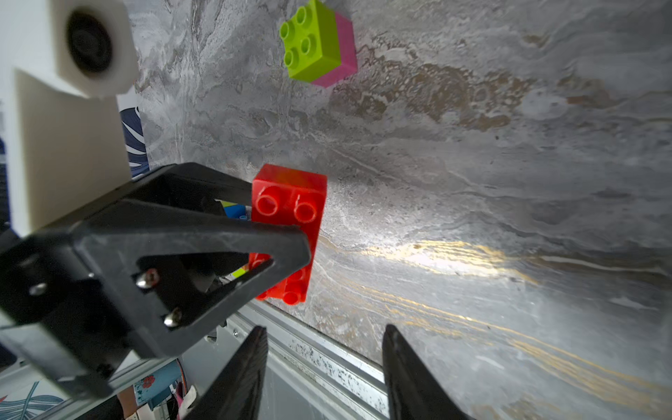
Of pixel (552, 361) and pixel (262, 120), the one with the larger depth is pixel (262, 120).
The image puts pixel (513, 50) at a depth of 11.1 cm.
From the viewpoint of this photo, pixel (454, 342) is 15.2 cm away.
